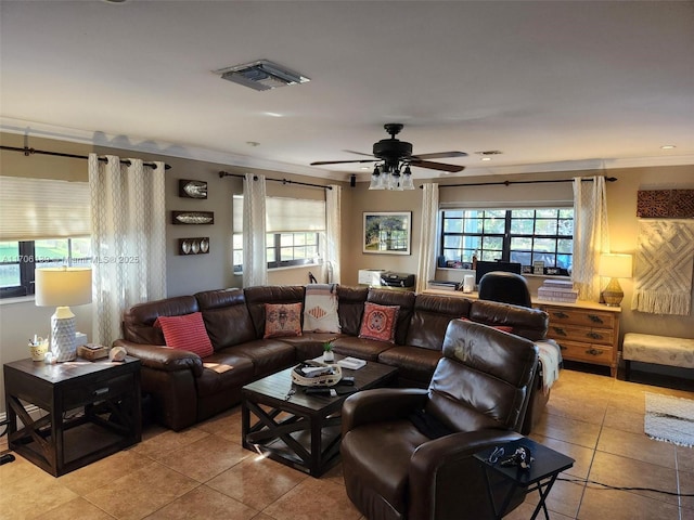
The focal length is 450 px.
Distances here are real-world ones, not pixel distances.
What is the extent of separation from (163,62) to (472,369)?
7.81 ft

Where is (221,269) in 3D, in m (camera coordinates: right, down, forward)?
(-1.44, 0.11, 5.16)

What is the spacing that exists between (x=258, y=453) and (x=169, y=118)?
2516 mm

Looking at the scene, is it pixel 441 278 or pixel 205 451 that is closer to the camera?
pixel 205 451

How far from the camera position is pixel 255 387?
10.8ft

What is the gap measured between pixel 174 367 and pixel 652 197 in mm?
5196

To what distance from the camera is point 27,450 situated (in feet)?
10.4

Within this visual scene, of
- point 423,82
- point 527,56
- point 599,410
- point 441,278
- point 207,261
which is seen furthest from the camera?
point 441,278

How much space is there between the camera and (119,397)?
329 cm

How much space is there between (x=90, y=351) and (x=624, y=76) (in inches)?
150

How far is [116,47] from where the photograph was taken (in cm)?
194

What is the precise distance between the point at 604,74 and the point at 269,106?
191 centimetres

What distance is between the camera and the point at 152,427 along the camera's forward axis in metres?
3.63

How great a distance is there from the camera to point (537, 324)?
4.04 metres

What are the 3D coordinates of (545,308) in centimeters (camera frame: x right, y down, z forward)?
(231, 56, 523)

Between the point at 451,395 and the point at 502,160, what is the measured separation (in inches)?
137

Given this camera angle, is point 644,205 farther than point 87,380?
Yes

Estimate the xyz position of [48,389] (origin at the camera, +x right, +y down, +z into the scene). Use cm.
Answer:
(-192, 83, 290)

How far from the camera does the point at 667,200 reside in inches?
194

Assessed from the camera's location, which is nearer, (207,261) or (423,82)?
(423,82)

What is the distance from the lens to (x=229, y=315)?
15.3 feet

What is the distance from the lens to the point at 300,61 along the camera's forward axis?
2086 millimetres

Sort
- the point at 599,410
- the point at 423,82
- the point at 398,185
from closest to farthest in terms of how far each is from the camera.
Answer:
the point at 423,82, the point at 398,185, the point at 599,410
